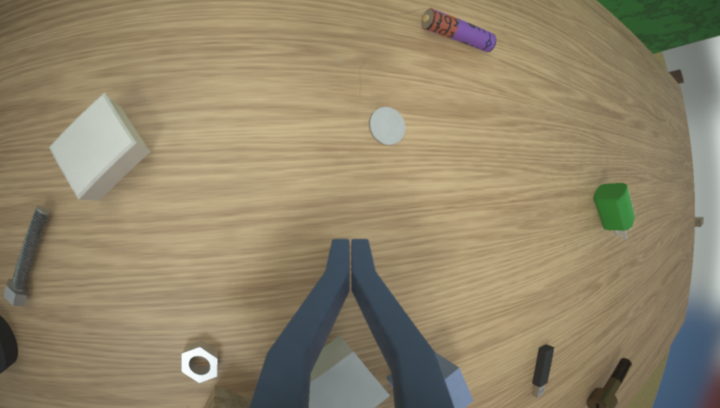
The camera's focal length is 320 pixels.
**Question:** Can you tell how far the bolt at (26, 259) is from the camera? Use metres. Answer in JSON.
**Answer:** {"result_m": 0.084}

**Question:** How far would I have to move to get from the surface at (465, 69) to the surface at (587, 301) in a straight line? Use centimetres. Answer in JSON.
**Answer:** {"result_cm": 23.6}

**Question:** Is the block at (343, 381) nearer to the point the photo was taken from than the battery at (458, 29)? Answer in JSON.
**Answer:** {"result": true}

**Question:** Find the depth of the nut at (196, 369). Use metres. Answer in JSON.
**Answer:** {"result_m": 0.118}

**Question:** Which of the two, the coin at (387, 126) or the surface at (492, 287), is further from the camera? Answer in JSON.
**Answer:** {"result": "surface at (492, 287)"}

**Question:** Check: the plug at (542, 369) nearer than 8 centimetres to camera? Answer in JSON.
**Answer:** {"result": false}

